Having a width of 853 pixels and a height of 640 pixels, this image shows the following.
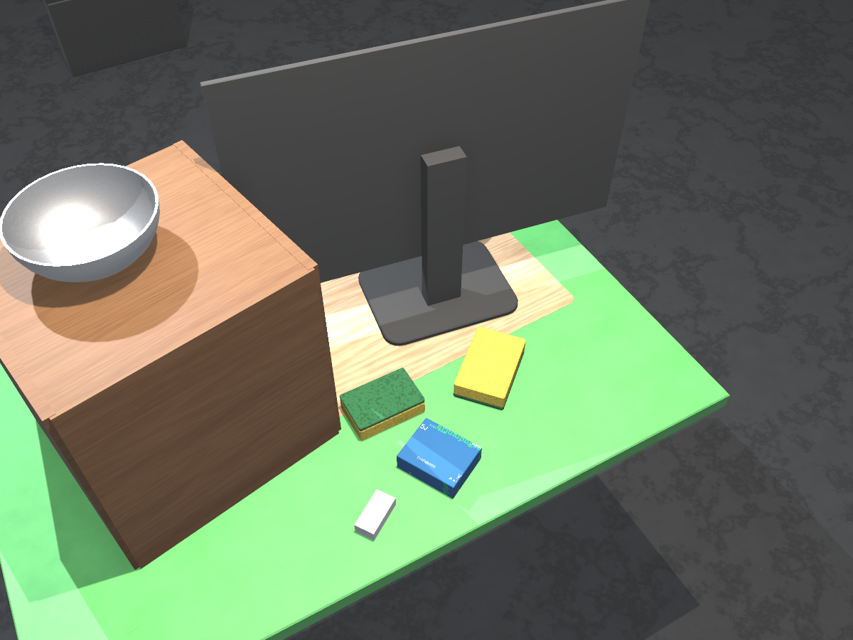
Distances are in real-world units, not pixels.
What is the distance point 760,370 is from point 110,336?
197.5 cm

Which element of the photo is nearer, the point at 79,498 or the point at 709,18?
the point at 79,498

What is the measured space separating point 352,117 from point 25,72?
2897 mm

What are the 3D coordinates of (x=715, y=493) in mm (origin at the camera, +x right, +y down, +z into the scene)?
(729, 438, 2084)

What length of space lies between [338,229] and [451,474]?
36.3cm

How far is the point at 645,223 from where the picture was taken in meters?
2.746

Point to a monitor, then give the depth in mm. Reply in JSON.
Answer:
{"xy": [433, 153], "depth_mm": 1088}

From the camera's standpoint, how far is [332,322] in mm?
1266

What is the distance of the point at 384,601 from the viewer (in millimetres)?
1902

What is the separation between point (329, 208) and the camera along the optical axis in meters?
1.097

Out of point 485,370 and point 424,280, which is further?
point 424,280

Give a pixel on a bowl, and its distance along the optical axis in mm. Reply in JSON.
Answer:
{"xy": [82, 222], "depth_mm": 930}

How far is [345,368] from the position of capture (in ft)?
3.960

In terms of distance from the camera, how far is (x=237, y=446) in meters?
0.989

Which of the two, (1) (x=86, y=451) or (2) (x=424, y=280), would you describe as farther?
(2) (x=424, y=280)

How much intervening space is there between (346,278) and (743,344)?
1.511m

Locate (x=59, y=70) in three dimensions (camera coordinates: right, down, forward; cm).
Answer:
(-149.3, -101.6, 335.8)

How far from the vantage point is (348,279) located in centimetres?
132.5

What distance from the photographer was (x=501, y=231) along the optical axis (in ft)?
4.111
